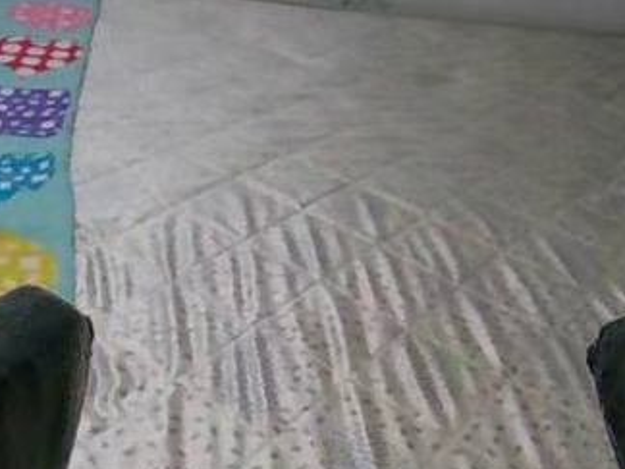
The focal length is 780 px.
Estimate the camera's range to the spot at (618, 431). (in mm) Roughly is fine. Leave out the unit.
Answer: 100
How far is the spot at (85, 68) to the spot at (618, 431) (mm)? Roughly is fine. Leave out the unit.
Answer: 1068
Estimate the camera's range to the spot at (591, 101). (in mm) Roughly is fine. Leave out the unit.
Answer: 1296
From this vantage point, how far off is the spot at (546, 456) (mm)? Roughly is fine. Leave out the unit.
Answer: 612
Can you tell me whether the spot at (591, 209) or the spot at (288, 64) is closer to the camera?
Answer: spot at (591, 209)
